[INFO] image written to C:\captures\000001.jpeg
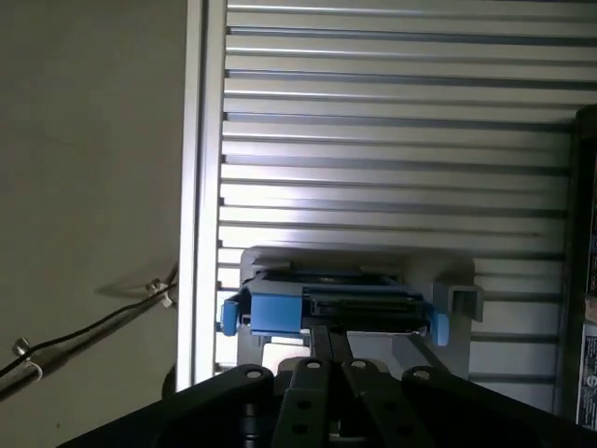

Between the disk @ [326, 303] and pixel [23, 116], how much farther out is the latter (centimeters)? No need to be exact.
98 cm.
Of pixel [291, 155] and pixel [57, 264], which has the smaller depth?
Pixel [291, 155].
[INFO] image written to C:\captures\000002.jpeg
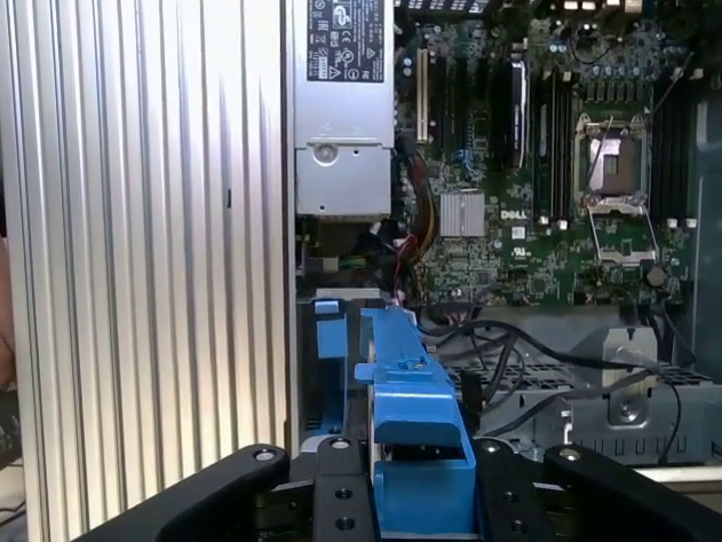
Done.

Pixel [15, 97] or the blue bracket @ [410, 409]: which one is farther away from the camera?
Pixel [15, 97].
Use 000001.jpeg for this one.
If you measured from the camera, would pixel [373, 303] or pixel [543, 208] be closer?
Pixel [373, 303].
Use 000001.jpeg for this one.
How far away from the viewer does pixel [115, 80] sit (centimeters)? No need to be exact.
117 cm.
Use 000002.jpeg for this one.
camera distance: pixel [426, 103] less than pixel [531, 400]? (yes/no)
No.
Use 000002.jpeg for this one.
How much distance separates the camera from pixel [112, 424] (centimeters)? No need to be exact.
47 cm.
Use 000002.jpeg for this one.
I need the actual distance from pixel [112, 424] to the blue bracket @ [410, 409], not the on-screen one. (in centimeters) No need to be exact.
48 cm.
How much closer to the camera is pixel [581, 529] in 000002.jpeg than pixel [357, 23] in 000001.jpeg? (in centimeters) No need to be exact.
24 cm.
